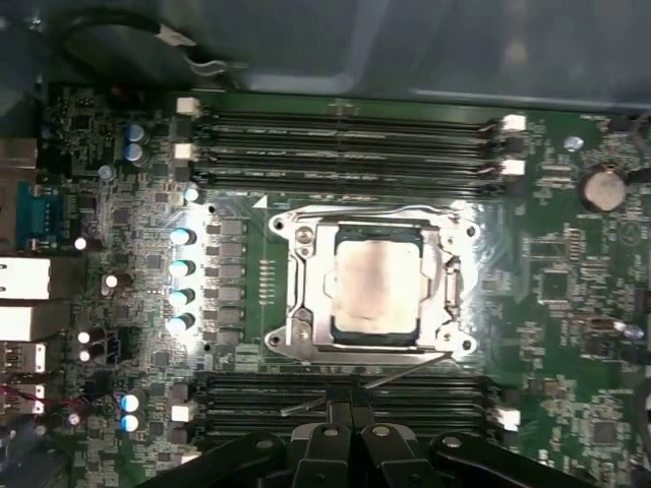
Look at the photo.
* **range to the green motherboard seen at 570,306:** 20.4 centimeters
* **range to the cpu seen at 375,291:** 19.1 centimeters
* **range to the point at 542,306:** 20.3 centimeters
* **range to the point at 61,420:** 19.0 centimeters
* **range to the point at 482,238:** 20.1 centimeters
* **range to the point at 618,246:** 20.6 centimeters
